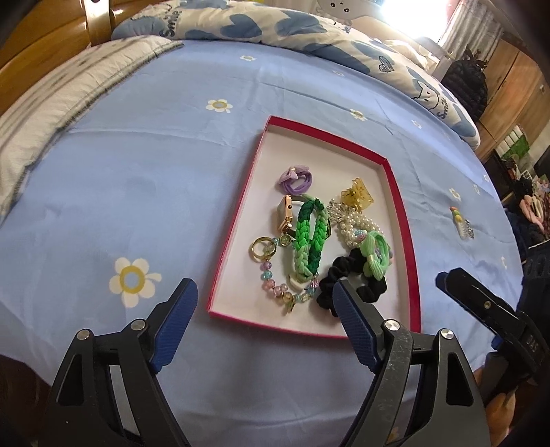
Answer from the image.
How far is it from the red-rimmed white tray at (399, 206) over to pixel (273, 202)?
18.5 centimetres.

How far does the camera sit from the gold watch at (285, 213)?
20.9 centimetres.

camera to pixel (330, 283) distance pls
18.1 centimetres.

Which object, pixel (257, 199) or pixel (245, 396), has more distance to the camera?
Pixel (257, 199).

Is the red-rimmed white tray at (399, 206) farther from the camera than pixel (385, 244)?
Yep.

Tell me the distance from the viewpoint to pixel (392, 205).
27.5 centimetres.

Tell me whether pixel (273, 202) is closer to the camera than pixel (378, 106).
Yep.

